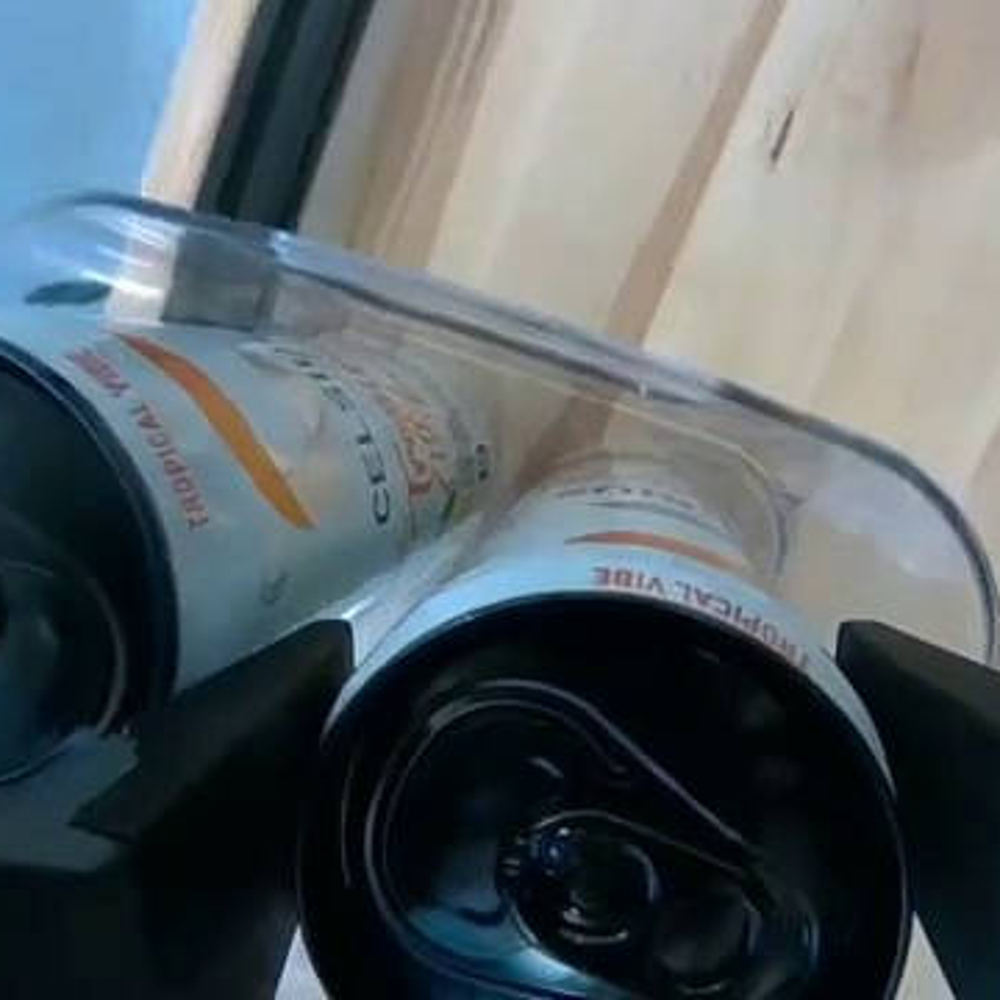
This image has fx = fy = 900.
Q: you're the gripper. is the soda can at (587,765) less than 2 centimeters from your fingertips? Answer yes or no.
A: no
